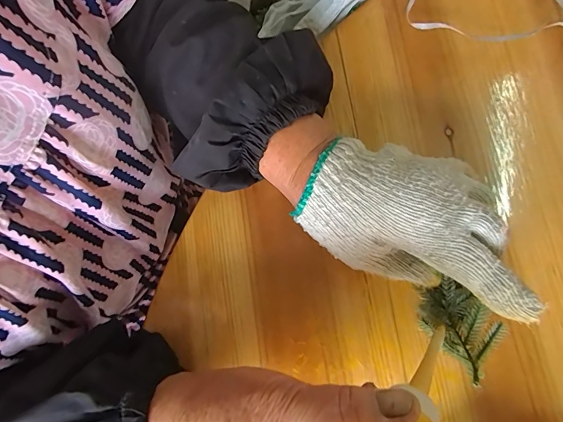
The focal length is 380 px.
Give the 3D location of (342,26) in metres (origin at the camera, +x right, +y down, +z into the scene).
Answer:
(0.056, -0.168, 0.343)

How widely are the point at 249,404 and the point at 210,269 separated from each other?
0.134m

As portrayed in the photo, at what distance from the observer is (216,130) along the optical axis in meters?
0.244

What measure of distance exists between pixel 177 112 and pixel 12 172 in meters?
0.125

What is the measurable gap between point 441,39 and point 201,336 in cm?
32.7

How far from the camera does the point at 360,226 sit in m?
0.237

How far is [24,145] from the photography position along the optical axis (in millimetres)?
204

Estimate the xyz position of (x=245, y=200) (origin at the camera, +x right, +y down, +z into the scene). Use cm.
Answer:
(-3.0, -0.9, 31.0)

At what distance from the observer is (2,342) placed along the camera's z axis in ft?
0.789

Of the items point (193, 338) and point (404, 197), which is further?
point (193, 338)

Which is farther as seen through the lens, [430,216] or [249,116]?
[249,116]

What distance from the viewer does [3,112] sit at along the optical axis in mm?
191

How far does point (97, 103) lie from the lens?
0.236m

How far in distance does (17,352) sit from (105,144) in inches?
6.25

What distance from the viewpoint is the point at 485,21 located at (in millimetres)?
348

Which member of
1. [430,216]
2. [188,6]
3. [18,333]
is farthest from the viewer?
[188,6]

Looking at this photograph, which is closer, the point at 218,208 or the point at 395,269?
the point at 395,269

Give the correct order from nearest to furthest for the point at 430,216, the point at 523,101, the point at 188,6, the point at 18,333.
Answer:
the point at 430,216 < the point at 18,333 < the point at 188,6 < the point at 523,101

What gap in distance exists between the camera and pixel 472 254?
22.4 centimetres

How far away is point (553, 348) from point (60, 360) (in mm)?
354

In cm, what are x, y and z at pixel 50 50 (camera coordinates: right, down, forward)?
(-12.5, -8.7, 20.4)

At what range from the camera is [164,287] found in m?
0.301

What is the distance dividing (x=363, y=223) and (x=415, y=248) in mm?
35
